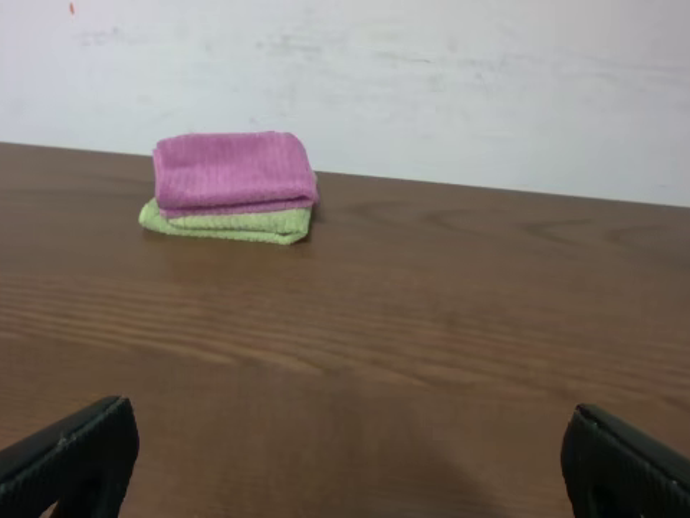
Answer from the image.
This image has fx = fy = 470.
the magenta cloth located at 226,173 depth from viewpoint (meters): 0.467
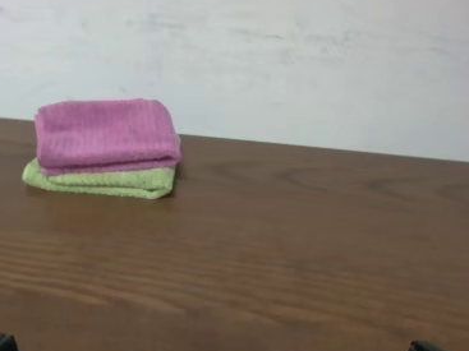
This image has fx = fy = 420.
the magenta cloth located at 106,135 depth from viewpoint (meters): 0.467
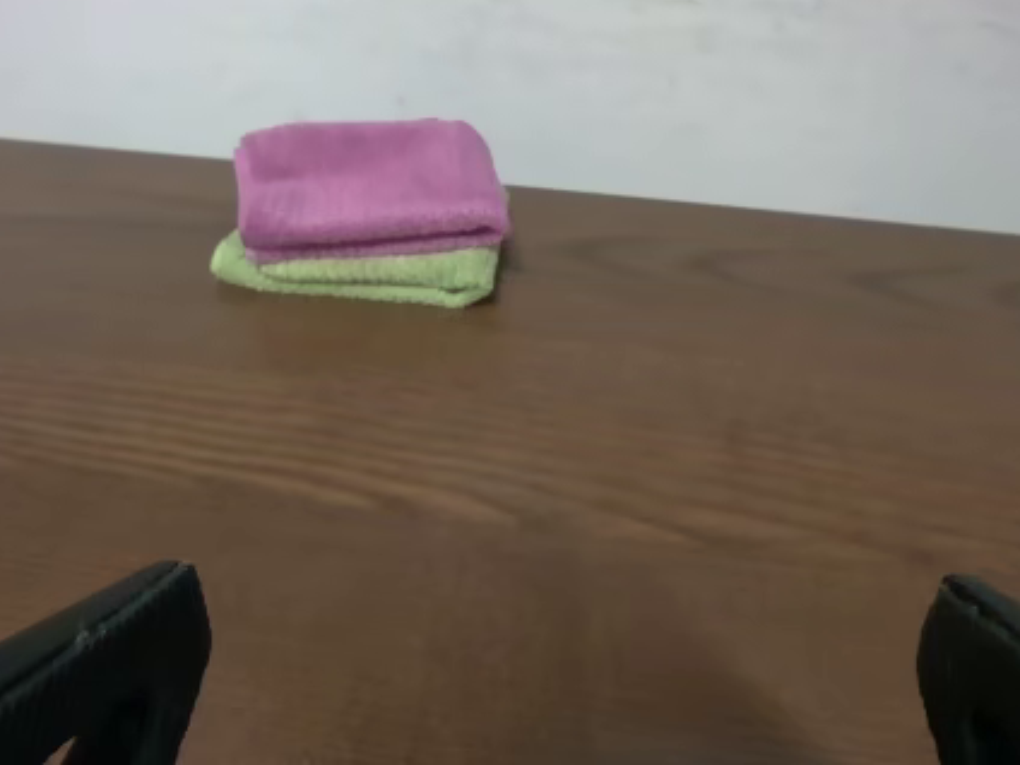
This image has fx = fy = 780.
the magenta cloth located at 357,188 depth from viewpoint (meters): 0.467
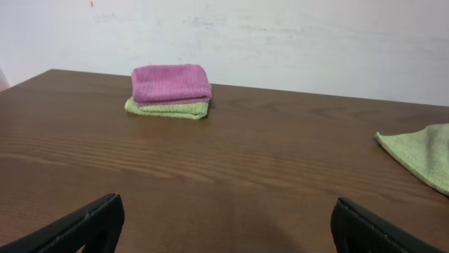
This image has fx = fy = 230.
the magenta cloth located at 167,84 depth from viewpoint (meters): 0.467
